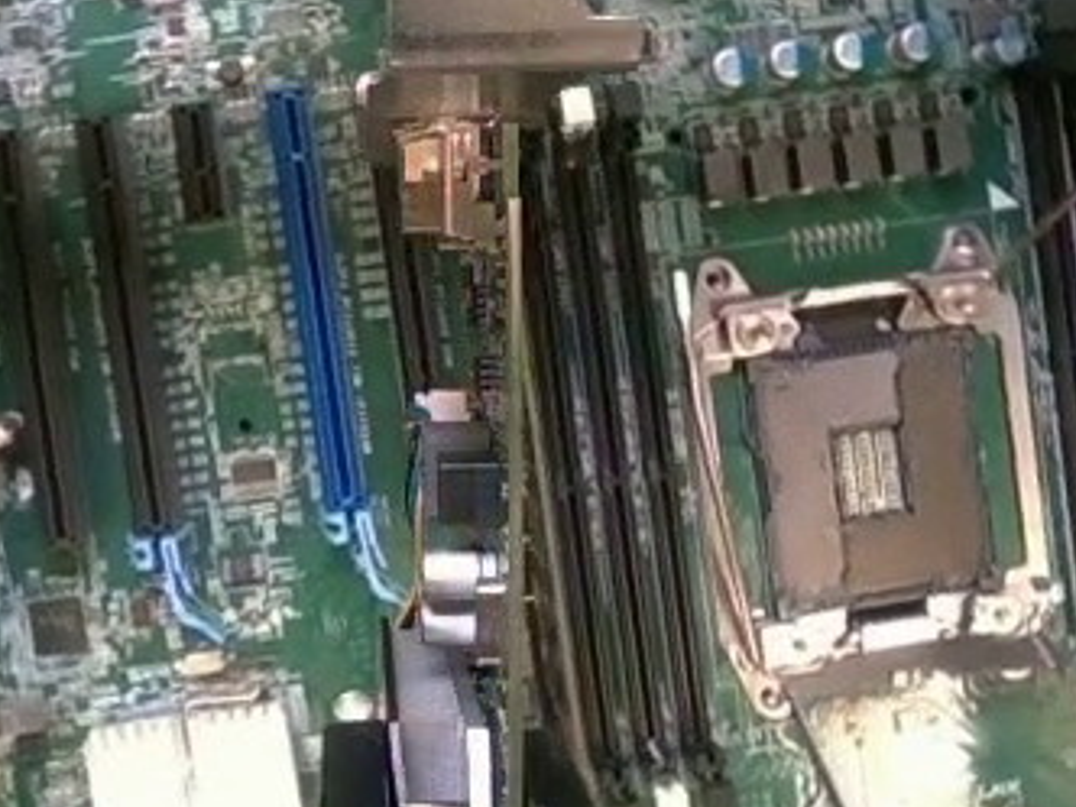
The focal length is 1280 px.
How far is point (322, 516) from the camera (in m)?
0.278
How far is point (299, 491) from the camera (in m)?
0.281
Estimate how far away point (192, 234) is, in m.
0.278
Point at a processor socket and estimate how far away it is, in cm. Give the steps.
Position in the image: (873, 435)
Opposite edges: (845, 288), (896, 650)
Apparent size = √((896 - 845)² + (650 - 288)²) = 366 px
Physical size ≈ 8.0 cm
Depth = focal length × physical size / apparent size = 1280 × 8.0 / 366 = 28.0 cm
